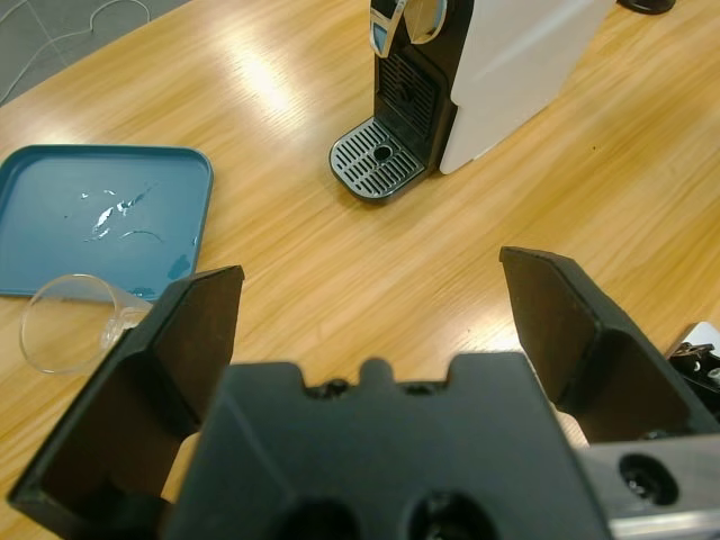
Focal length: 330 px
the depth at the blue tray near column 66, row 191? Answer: 35.1 centimeters, roughly.
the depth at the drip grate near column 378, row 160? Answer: 34.0 centimeters, roughly.
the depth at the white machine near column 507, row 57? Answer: 24.4 centimeters, roughly.
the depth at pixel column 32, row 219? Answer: 34.2 centimeters, roughly.
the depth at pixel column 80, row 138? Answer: 37.2 centimeters, roughly.
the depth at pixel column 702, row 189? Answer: 36.4 centimeters, roughly.
